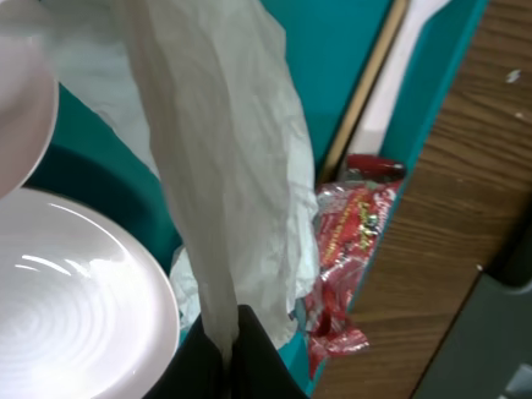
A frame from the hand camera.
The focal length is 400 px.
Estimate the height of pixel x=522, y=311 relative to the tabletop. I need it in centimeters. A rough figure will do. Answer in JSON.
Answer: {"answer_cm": 4}
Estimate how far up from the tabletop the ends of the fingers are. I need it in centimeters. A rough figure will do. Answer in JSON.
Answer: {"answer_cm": 13}
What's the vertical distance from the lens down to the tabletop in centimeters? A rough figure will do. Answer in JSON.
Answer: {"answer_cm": 20}
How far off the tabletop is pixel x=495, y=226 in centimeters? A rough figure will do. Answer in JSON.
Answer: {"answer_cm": 0}
